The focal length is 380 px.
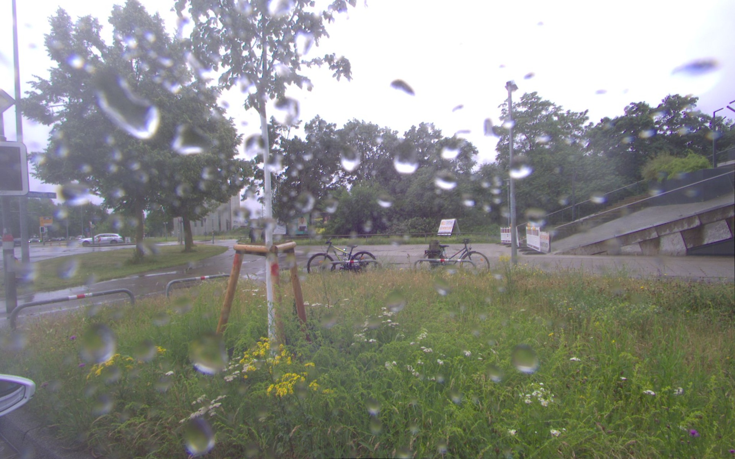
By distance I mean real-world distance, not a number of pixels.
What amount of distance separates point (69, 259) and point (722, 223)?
27.1 meters

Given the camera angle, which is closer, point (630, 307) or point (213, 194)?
point (630, 307)

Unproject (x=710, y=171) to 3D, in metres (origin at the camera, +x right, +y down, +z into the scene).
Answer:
(13.06, -2.39, 14.34)

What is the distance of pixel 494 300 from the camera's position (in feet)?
19.1

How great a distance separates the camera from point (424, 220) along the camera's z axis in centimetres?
4050

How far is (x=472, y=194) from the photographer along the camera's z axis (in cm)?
4127

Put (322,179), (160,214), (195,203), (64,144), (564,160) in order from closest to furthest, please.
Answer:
(64,144) → (160,214) → (195,203) → (564,160) → (322,179)

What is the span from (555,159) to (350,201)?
71.5 feet

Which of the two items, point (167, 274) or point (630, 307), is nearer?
point (630, 307)

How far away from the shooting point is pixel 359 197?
1626 inches

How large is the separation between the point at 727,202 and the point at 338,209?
3543 cm

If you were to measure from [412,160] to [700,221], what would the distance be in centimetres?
3955

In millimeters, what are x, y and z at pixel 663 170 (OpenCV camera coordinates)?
(13204, -2870, 16814)

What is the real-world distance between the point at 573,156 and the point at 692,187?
27.4m

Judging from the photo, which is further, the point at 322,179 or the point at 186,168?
the point at 322,179

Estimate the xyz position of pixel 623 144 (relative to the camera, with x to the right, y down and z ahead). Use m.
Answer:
(23.46, -8.13, 34.45)

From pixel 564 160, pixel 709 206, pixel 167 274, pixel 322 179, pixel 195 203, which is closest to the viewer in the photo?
pixel 167 274

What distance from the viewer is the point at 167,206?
28948mm

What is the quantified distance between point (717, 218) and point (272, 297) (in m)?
14.4

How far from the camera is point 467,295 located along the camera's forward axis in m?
6.39

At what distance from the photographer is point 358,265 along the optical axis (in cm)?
883

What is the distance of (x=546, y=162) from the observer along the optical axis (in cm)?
3834

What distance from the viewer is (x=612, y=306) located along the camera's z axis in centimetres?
517
